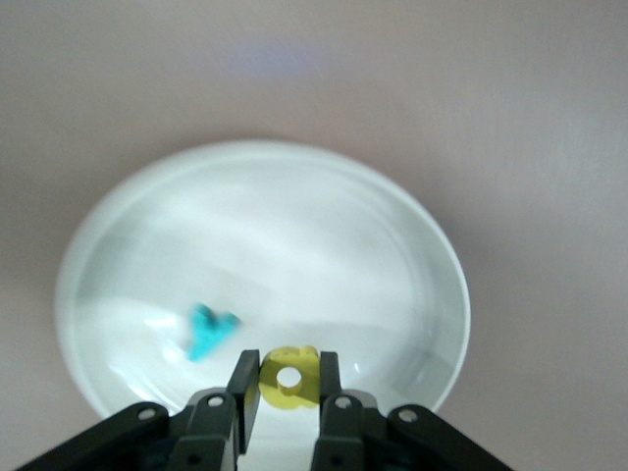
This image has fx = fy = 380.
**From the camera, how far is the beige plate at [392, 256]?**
194 mm

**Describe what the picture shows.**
A black gripper holds a small yellow piece with a round hole above a white dish, which has a small blue object in it and sits on a plain greyish surface.

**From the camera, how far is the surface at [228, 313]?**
204 mm

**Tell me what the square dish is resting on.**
The dish is round, not square; it's on a plain greyish surface.

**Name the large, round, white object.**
A plate or shallow bowl.

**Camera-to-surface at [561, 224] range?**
199 mm

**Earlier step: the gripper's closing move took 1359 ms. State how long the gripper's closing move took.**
1359 ms

